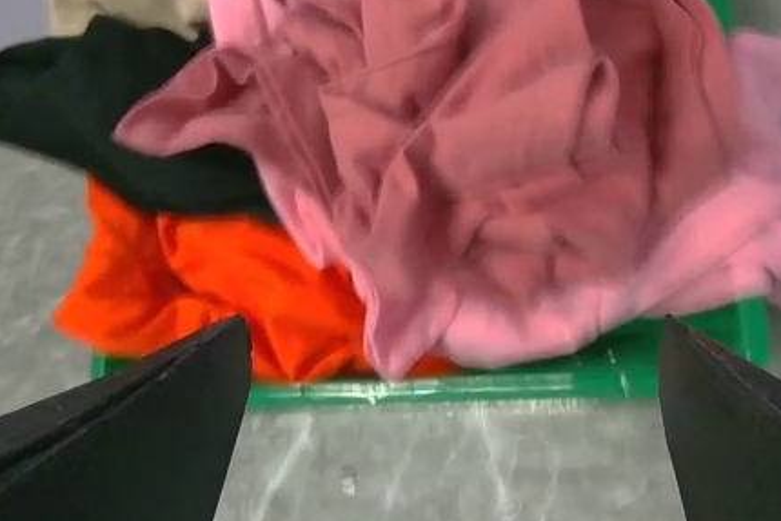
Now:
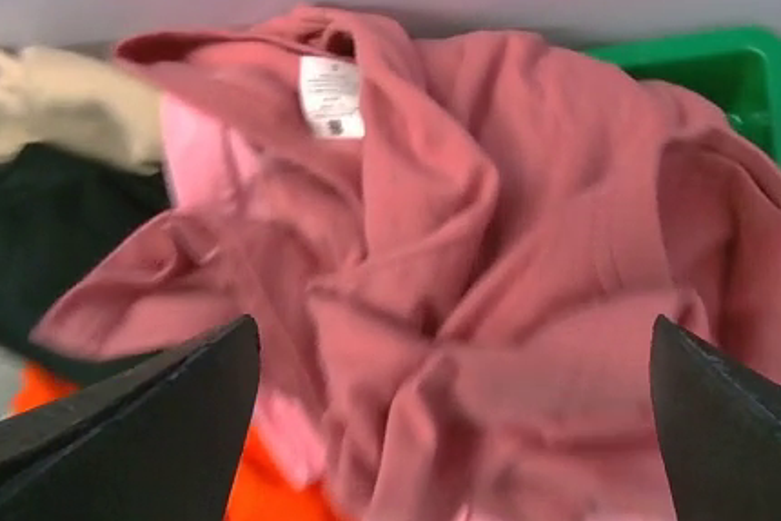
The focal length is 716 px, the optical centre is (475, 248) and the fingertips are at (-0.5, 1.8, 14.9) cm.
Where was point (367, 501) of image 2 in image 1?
[366, 238]
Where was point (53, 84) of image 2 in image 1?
out of view
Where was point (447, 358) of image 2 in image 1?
[427, 129]
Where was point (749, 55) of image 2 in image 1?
out of view
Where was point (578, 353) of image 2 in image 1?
[521, 108]
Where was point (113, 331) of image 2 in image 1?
[172, 138]
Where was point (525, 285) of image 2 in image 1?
[486, 77]
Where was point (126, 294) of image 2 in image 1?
[180, 114]
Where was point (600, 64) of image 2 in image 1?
out of view
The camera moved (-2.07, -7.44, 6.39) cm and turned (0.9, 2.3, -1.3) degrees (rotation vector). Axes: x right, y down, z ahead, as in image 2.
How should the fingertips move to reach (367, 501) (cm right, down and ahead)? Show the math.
In image 1: (366, 238)
Lens distortion: small
With the camera's turn undone = (366, 238) rotated by (-0.9, -2.3, 1.3) degrees = (337, 246)
Disparity in y = 246 - 501 = -255 px
Pixels from centre = 246 - 248 = -2 px
Depth = (focal length · move down - pixels from centre · move ahead) / disparity = (716 · (-7.44) - (-2) · 6.39) / (-255) = (-5327.04 - (-12.78)) / (-255) = -5314.26 / (-255) = 20.8 cm
Right of the camera = (x - centre x) · depth / focal length = (367 - 475) · 20.8 / 716 = -3.1 cm
Down from the camera = (y - centre y) · depth / focal length = (501 - 248) · 20.8 / 716 = 7.3 cm
From the fingertips = (right, down, depth) - fingertips = (-3.1, 7.3, 20.8) - (-0.5, 1.8, 14.9) = (-2.6, 5.5, 5.9) cm
Between the fingers? no
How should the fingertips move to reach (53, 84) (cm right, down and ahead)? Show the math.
In image 1: out of view, so can't triangulate
Depth by eye ≈ 27.8 cm
Right of the camera ≈ -16.6 cm
Down from the camera ≈ -6.5 cm
From the fingertips = (right, down, depth) - fingertips = (-16.6, -6.5, 27.8) - (-0.5, 1.8, 14.9) = (-16.1, -8.3, 12.9) cm
Between the fingers? no
